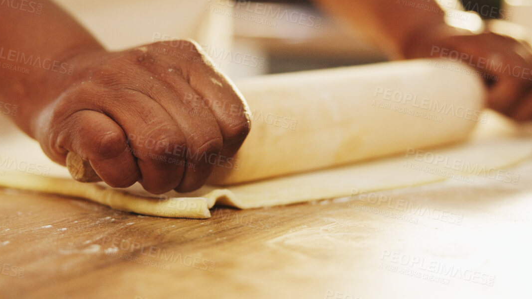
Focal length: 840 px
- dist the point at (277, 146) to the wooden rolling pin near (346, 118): 6 centimeters.
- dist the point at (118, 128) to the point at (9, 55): 9 centimeters.
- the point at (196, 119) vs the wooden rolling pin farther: The wooden rolling pin.
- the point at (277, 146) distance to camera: 45 centimeters.
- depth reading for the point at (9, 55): 41 centimeters.
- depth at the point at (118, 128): 35 centimeters.
